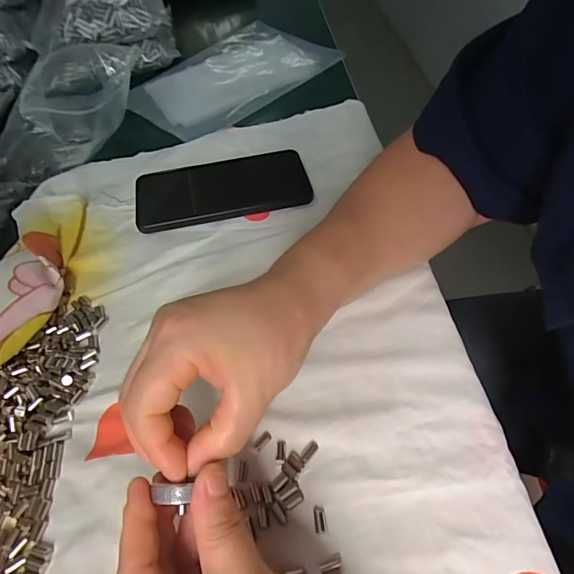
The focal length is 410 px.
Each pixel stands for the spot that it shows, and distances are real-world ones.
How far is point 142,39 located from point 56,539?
60.5 cm

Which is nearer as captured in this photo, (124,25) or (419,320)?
(419,320)

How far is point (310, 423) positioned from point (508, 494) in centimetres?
11.4

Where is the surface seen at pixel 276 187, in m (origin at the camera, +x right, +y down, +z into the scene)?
(-0.010, -0.101, 0.420)

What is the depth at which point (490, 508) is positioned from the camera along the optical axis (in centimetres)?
21.9

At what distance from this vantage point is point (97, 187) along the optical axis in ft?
1.442

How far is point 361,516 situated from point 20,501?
0.199m

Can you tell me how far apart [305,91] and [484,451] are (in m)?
0.475

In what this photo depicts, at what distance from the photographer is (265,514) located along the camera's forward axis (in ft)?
0.746

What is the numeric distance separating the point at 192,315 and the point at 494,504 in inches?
7.38

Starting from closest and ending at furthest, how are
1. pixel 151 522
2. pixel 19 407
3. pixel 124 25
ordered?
pixel 151 522, pixel 19 407, pixel 124 25

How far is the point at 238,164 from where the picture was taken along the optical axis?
16.68 inches

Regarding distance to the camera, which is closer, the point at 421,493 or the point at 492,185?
the point at 421,493

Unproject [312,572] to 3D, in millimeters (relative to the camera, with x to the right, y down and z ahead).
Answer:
(13, 145, 210)

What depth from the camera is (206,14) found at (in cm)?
79.1

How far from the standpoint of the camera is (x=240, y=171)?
423 mm

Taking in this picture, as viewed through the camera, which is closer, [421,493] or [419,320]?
[421,493]

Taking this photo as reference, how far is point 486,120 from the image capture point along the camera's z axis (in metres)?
0.259

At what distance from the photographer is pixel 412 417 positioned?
254 millimetres

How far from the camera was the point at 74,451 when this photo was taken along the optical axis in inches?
10.39

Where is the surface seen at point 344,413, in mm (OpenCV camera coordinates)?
(36, 79, 259)

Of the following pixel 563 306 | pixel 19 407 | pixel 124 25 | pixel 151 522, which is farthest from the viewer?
pixel 124 25

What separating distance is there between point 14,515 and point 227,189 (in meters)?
0.310
